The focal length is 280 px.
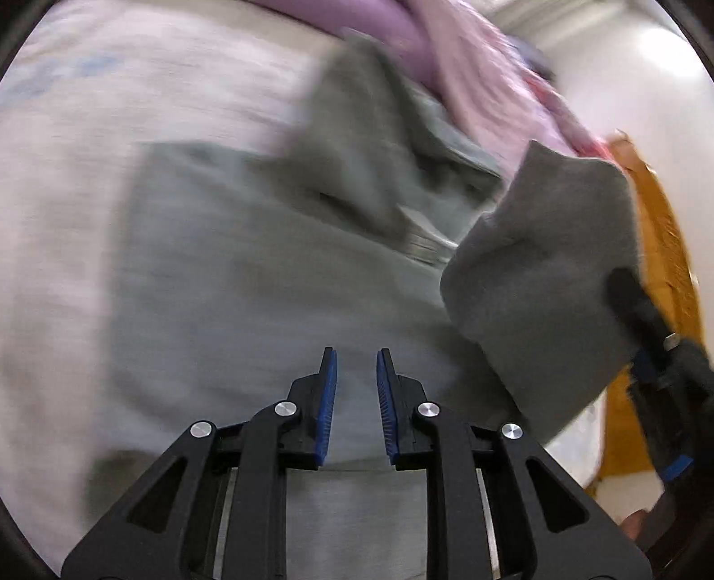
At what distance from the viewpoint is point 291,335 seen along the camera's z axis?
0.181 m

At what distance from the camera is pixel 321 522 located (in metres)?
0.152

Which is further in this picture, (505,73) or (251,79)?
(505,73)

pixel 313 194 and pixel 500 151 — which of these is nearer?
pixel 313 194

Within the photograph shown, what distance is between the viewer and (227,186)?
0.179m

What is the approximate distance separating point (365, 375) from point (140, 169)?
0.231 meters

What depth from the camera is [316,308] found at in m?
0.194

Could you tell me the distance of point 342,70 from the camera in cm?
17.3

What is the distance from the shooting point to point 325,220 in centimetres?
21.2

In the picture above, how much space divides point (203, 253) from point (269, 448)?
0.467 feet

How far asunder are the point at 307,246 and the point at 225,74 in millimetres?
213

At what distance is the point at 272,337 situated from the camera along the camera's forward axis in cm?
17.4

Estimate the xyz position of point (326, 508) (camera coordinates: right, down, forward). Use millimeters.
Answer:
(-22, 164, 158)

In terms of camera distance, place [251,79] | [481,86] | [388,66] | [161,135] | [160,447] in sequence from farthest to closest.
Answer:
[481,86] > [251,79] > [388,66] > [161,135] > [160,447]

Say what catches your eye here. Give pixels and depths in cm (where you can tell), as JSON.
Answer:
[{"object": "pale bedsheet", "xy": [86, 132]}, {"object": "lifted sleeve", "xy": [541, 267]}, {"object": "grey hoodie", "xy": [248, 286], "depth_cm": 17.3}, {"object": "wooden headboard", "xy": [661, 232]}]

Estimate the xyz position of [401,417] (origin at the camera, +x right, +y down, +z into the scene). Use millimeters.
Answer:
(14, 40, 79)

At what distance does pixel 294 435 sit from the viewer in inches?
2.79

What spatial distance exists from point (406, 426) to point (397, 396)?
1.5 centimetres
